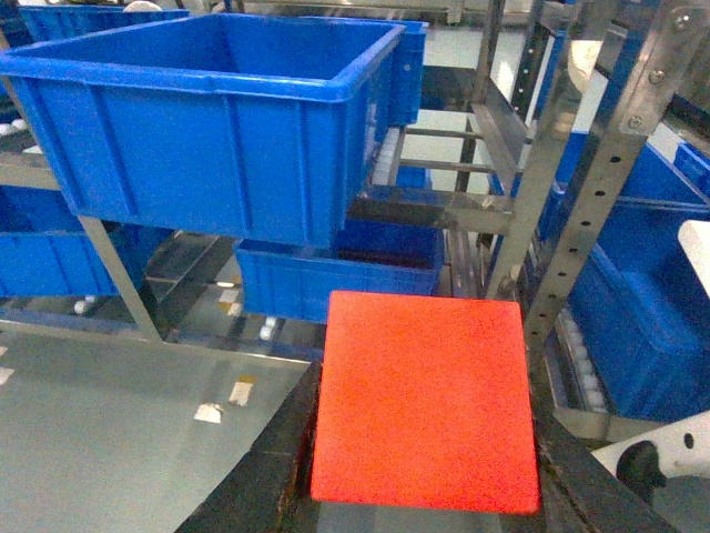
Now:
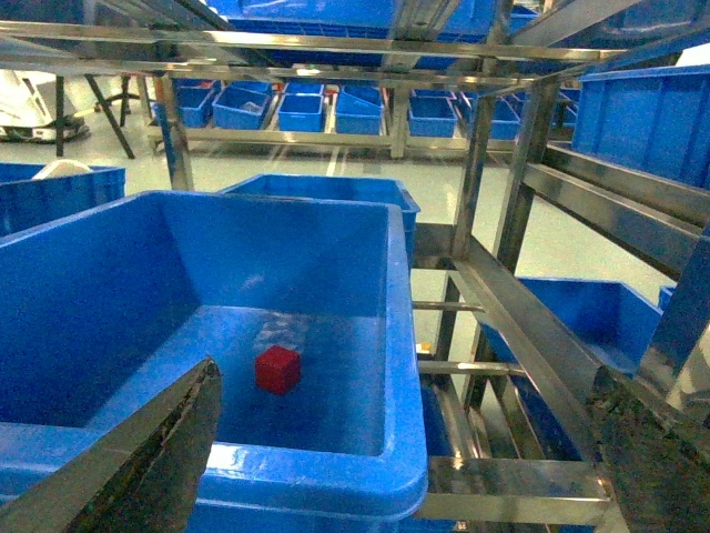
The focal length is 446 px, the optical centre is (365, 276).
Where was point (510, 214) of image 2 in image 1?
[526, 57]
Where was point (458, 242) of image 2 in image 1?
[478, 86]
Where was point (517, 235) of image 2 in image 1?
[531, 79]
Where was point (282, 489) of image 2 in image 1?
[282, 86]
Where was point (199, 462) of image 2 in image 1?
on the gripper
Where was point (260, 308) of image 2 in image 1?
hidden
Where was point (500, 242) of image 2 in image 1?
[514, 87]
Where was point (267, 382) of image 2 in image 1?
hidden
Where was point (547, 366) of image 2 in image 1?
[510, 161]
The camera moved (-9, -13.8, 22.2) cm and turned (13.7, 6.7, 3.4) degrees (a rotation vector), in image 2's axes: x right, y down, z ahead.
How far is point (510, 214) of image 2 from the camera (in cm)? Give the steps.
In image 1: (526, 57)
Lens distortion: small
With the camera's turn undone = (526, 57) rotated by (-13.7, -6.7, -3.4) degrees = (450, 176)
Shift in x = 450 - 510 = -60 px
Pixels from centre = 450 - 365 = 85 px
Depth = (focal length * move right - pixels from centre * move ahead) / shift = (446 * (-9) - 85 * 22.2) / (-60) = (-4014 - 1887) / (-60) = -5901 / (-60) = 98.3 cm
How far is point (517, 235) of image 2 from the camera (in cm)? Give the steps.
In image 1: (531, 79)
Lens distortion: small
With the camera's turn undone = (531, 79) rotated by (-13.7, -6.7, -3.4) degrees = (457, 194)
Shift in x = 457 - 517 = -60 px
Pixels from centre = 457 - 365 = 92 px
Depth = (focal length * move right - pixels from centre * move ahead) / shift = (446 * (-9) - 92 * 22.2) / (-60) = (-4014 - 2042.4) / (-60) = -6056.4 / (-60) = 100.9 cm
